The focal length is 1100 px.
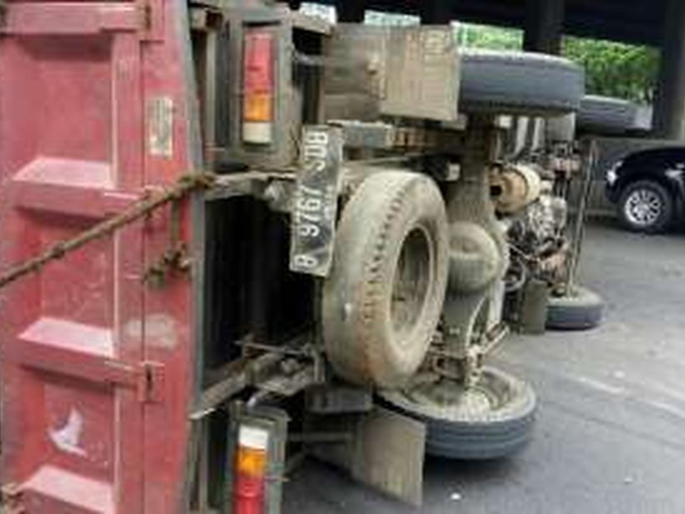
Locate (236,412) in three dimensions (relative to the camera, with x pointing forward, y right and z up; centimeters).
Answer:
(320, -31, -45)

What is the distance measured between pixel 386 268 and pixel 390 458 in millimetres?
1030

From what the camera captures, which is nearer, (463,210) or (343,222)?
(343,222)

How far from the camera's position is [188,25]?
285 cm

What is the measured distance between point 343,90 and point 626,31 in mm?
32155

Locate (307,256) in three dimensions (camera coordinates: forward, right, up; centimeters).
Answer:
(303, -10, 0)

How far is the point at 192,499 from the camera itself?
3.19 m

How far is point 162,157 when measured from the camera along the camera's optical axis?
2.88 meters

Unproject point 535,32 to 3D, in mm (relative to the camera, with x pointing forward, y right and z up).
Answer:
(20251, 3538, 4122)

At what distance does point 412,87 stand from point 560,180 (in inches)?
144

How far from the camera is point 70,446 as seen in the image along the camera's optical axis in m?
3.21

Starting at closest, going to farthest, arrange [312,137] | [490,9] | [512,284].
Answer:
[312,137]
[512,284]
[490,9]

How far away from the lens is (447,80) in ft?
12.2

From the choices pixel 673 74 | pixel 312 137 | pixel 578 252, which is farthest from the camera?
pixel 673 74

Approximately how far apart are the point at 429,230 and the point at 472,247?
33.9 inches

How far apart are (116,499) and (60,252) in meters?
0.73

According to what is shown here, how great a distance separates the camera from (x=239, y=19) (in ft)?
9.98

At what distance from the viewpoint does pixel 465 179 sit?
458 centimetres

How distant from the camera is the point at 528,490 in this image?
14.7 ft

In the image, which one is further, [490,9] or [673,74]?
[490,9]

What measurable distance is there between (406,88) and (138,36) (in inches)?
47.2

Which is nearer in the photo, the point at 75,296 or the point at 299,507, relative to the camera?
the point at 75,296

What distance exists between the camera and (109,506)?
3.16 m
